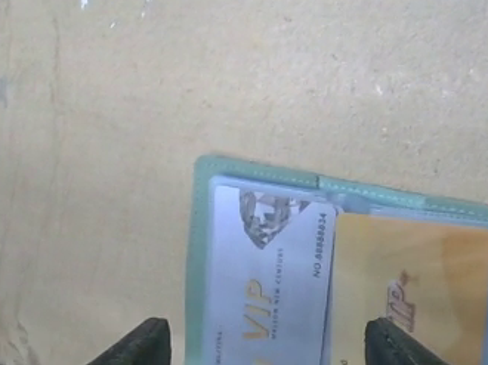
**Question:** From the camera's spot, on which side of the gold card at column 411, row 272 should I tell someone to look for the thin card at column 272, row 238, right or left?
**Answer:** left

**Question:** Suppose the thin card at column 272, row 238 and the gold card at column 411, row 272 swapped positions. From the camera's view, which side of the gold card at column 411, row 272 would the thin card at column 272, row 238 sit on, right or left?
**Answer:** right

